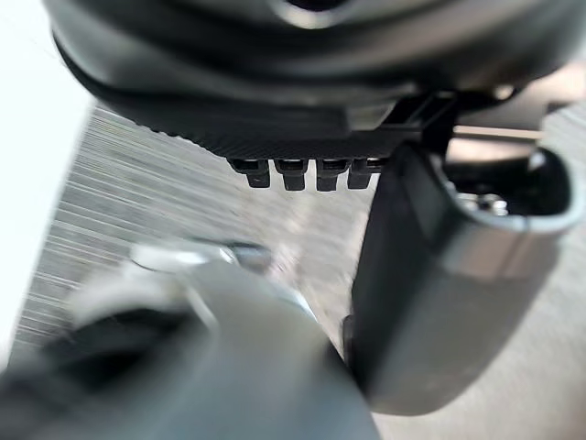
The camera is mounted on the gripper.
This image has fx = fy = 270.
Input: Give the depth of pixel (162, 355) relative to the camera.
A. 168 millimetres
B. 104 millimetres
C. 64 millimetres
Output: B
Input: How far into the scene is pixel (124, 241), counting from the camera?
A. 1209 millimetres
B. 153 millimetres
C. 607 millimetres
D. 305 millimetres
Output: C
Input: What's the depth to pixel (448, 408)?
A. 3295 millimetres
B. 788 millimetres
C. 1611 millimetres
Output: B
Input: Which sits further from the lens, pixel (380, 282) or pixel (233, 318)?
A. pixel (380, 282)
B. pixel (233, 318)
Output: B
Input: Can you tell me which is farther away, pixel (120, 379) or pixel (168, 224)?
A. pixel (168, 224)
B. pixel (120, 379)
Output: A
